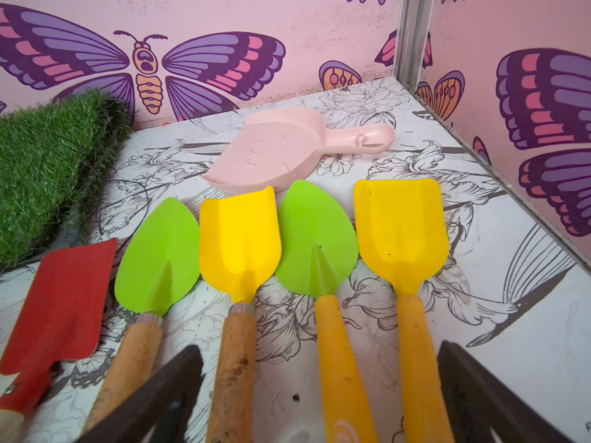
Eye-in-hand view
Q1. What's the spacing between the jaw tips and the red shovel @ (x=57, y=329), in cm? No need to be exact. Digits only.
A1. 21

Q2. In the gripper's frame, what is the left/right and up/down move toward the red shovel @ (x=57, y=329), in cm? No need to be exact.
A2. left: 19; down: 6

